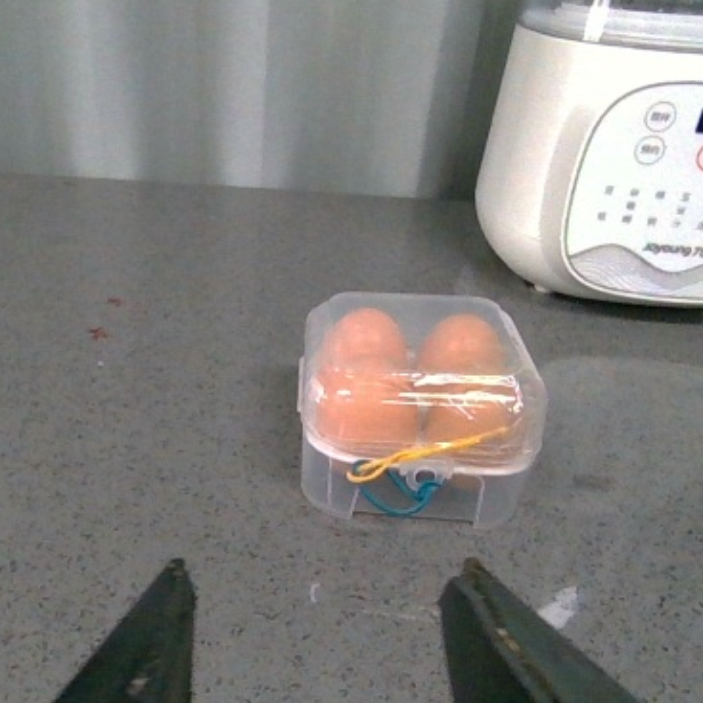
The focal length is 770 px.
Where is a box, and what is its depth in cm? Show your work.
Pixel: (420, 385)
Opposite edges: (300, 406), (545, 412)
Apparent size = √((545 − 300)² + (412 − 406)²) = 245 px
Real size ≈ 9.8 cm
Distance = focal length × real size / apparent size = 770 × 9.8 / 245 = 30.8 cm
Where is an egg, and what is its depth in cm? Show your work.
Pixel: (462, 345)
Opposite edges: (424, 343), (500, 343)
Apparent size = 500 − 424 = 76 px
Real size ≈ 3.3 cm
Distance = focal length × real size / apparent size = 770 × 3.3 / 76 = 33.4 cm
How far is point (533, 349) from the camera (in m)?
0.477
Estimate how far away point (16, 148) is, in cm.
74.3
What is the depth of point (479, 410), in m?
0.301
